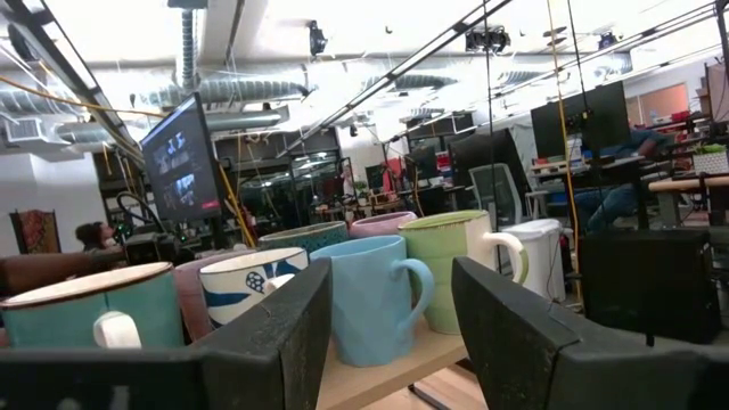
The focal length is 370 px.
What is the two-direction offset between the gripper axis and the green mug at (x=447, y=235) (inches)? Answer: Right 2.5 in and down 3.2 in
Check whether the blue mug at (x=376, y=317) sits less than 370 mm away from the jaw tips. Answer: Yes
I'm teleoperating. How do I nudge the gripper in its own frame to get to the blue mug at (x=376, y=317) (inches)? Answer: Right 0.1 in, down 5.3 in and forward 6.1 in
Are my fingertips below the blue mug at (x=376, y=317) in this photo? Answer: No
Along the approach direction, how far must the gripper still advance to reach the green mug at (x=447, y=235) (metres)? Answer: 0.197 m
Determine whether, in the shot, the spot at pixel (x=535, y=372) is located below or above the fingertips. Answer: Below
